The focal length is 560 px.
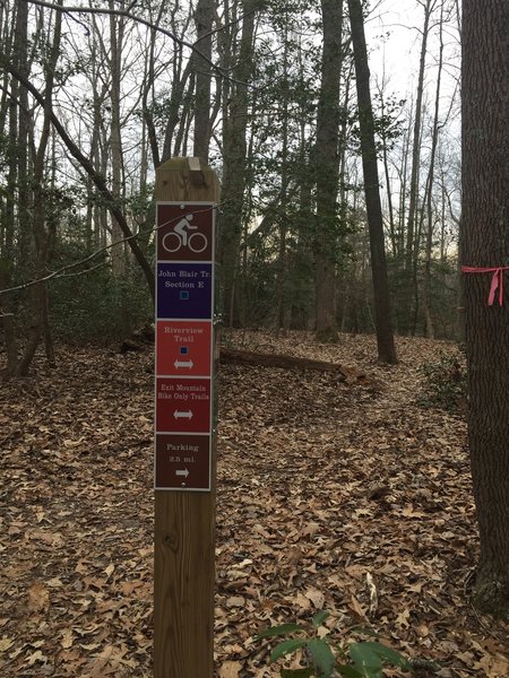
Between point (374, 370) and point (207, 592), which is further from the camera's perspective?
point (374, 370)

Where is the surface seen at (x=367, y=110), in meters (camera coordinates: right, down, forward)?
(2.11, -4.29, 10.48)

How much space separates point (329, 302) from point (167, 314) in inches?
636

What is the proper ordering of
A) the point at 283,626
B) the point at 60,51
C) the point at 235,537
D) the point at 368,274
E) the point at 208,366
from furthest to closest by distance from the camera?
the point at 368,274
the point at 60,51
the point at 235,537
the point at 208,366
the point at 283,626

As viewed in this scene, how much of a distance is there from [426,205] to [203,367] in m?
32.1

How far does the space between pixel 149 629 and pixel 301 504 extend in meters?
2.11

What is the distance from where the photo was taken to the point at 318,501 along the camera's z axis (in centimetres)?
537

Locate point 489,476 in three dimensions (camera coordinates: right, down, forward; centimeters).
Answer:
(139, 81, 331)

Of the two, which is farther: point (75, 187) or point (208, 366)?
point (75, 187)

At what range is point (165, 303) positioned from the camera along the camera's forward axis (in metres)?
2.40

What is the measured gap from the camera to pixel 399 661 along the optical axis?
168cm

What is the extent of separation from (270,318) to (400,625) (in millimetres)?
18257

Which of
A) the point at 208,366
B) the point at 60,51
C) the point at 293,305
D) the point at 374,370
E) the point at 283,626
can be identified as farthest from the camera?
the point at 293,305

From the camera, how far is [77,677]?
3137 mm

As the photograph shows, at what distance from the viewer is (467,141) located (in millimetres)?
3273

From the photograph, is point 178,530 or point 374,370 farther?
point 374,370

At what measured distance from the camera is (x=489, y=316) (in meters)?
3.22

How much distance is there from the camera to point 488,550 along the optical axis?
339 centimetres

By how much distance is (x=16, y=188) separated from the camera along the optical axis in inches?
375

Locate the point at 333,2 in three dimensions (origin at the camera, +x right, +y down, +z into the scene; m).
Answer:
(1.78, -7.63, 12.70)

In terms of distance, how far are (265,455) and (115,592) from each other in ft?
10.9

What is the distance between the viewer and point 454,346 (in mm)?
20172

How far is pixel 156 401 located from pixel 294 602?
203cm
